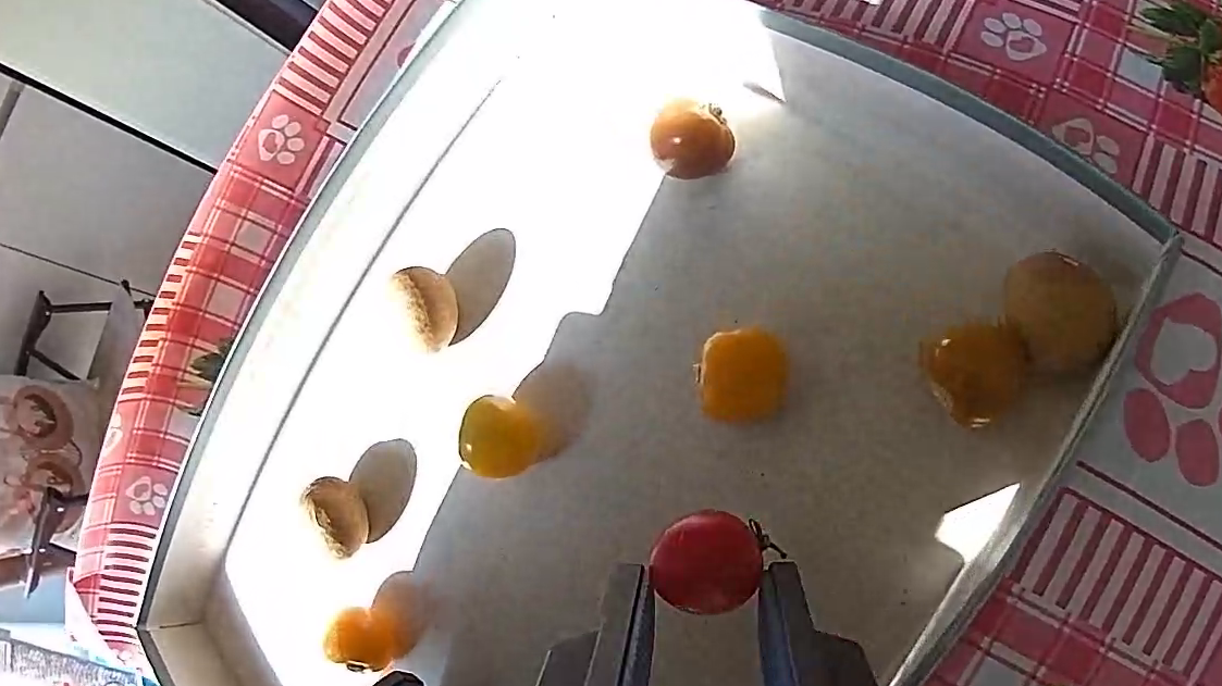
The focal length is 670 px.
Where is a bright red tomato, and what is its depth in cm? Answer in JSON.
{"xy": [706, 560], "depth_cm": 11.6}
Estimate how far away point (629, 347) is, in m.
0.17
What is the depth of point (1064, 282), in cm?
12.2
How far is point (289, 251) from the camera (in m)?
0.18
